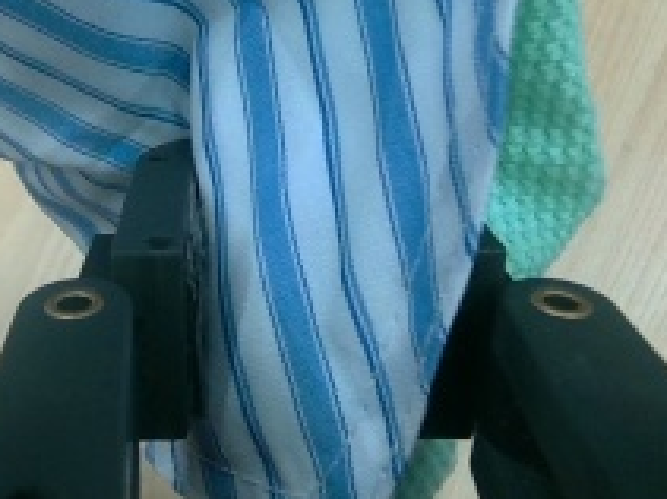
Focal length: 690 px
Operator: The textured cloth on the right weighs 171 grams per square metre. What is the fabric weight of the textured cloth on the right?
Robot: Its fabric weight is 171 grams per square metre.
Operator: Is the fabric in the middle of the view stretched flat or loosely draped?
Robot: The fabric is loosely draped, with soft folds.
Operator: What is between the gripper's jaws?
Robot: A striped cloth.
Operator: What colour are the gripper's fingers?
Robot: The gripper's fingers are black.
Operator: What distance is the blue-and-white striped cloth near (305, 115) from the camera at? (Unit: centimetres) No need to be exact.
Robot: 8
